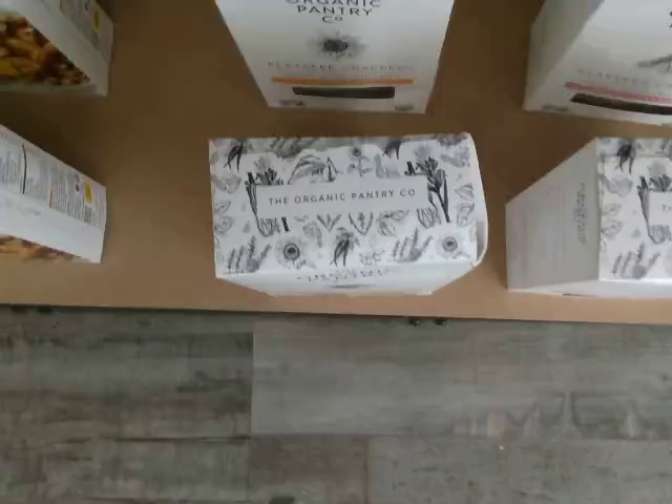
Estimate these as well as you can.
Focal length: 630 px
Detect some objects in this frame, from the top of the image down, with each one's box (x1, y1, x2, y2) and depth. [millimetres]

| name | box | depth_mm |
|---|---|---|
| white food package | [216, 0, 454, 113] | 375 |
| white food package | [525, 0, 672, 125] | 366 |
| white food package | [0, 0, 113, 96] | 395 |
| white food package | [0, 126, 106, 264] | 385 |
| white patterned cardboard box | [210, 133, 487, 295] | 279 |
| white patterned cardboard box | [506, 139, 672, 298] | 283 |

